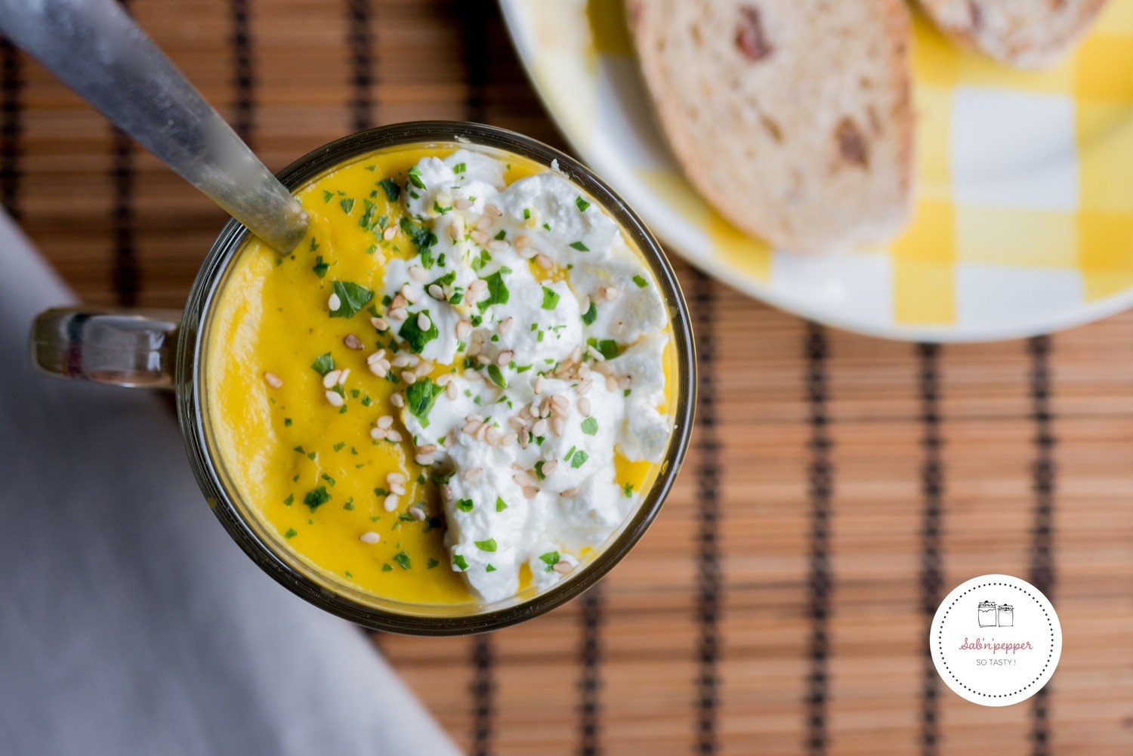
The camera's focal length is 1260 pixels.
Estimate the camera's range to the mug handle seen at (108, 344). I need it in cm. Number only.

23

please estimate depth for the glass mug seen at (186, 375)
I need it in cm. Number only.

23

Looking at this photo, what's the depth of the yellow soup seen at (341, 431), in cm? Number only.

22

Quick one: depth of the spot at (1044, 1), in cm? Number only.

30

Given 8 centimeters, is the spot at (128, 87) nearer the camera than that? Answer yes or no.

no

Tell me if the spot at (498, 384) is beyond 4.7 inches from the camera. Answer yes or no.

yes

